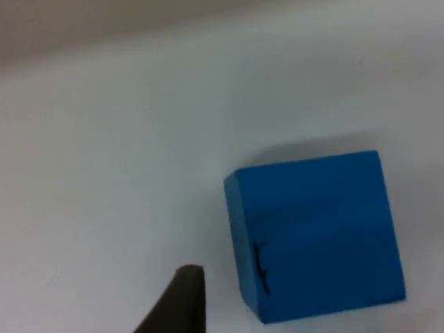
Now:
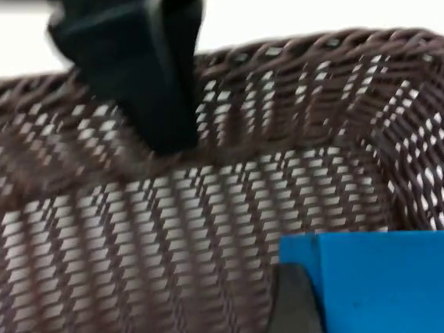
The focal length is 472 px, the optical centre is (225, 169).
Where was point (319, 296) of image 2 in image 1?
on the gripper
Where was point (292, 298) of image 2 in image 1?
on the gripper
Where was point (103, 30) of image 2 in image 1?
moved
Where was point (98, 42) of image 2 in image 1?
moved
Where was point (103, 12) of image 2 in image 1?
moved
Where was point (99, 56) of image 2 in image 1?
moved
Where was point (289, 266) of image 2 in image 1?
on the gripper
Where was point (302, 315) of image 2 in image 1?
on the gripper
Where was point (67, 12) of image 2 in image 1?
out of view
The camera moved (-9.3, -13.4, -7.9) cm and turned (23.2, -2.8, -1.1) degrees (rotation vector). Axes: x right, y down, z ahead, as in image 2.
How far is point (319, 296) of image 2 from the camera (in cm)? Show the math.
In image 1: it moves with the camera, so can't triangulate
Depth by eye ~ 10.5 cm
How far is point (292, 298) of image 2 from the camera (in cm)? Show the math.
In image 1: it moves with the camera, so can't triangulate
Depth by eye ~ 9.6 cm
